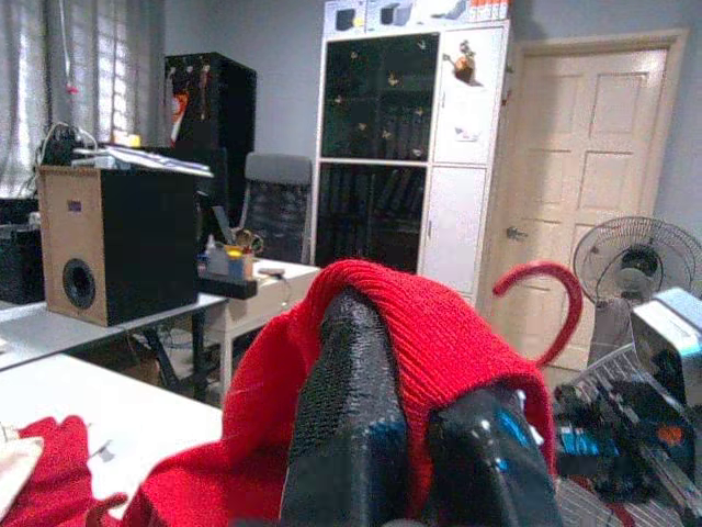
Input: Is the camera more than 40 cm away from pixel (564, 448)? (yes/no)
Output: No.
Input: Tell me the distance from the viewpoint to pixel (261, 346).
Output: It's about 11.4 cm away.
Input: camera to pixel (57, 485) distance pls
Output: Roughly 46.7 cm.
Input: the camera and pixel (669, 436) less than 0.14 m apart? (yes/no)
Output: No.
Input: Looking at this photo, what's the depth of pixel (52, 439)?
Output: Estimated at 51.5 cm.
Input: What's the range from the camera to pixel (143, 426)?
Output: Roughly 61.7 cm from the viewpoint.
